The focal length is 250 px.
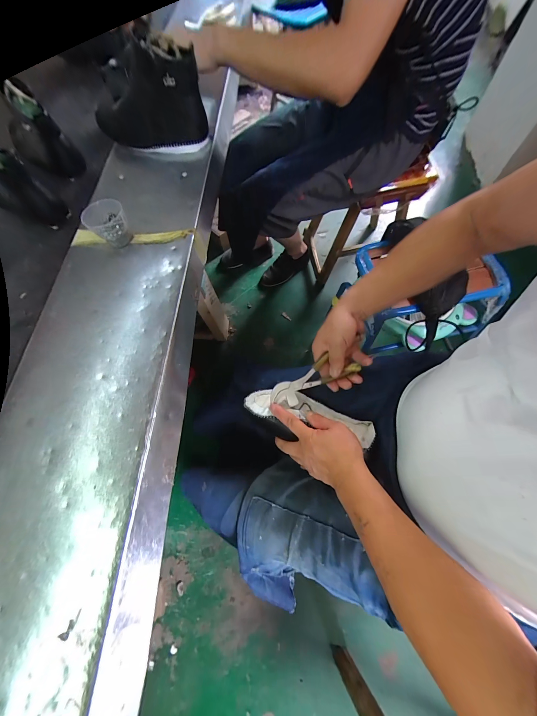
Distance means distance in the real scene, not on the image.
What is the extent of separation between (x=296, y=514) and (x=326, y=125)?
996 mm

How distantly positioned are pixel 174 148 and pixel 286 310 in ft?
2.543

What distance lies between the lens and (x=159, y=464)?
1.053 ft

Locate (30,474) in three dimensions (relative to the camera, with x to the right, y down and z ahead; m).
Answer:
(-0.294, 0.144, 0.311)

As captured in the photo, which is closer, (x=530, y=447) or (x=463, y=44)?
(x=530, y=447)

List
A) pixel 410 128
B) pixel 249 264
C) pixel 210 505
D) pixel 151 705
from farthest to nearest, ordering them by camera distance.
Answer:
1. pixel 249 264
2. pixel 151 705
3. pixel 410 128
4. pixel 210 505

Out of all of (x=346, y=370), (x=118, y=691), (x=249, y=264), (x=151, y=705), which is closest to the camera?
(x=118, y=691)

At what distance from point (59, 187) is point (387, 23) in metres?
0.728

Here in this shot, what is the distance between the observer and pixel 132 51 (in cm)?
41.2

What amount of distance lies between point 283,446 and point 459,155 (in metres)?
2.286

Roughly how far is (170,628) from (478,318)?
133.5cm

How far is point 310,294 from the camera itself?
4.044 feet

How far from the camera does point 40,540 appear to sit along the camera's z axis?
0.932 feet

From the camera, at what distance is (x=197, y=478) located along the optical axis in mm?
499

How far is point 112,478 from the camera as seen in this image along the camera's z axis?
307 millimetres

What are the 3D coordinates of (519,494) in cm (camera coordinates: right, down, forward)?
(18.6, 10.1, 18.6)

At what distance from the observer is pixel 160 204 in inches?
19.26

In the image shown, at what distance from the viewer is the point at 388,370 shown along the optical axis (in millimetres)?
446

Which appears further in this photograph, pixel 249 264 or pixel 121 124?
pixel 249 264

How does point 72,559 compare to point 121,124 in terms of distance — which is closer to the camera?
point 72,559

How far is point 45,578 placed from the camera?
0.271 metres

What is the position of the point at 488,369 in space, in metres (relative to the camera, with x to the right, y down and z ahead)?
(0.231, 0.012, 0.264)

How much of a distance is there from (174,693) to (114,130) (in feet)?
4.838
